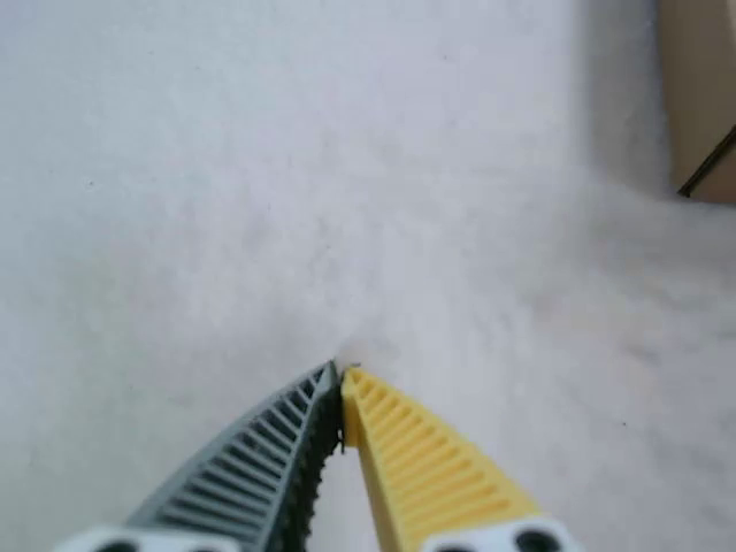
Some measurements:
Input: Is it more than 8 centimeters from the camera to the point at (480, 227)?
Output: Yep.
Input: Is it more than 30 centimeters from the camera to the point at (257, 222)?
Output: Nope.
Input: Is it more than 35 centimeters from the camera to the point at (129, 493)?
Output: Nope.
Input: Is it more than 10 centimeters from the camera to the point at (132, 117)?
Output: Yep.
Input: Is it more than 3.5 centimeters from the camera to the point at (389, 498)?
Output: Yep.
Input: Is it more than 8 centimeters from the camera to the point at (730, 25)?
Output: Yep.
